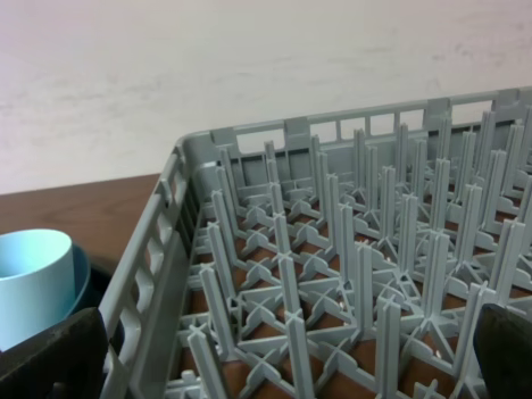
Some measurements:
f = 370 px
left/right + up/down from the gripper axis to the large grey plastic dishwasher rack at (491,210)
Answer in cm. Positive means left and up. [-21.2, -9.6]
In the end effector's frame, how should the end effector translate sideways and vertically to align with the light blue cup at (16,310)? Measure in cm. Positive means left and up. [19.8, -11.1]
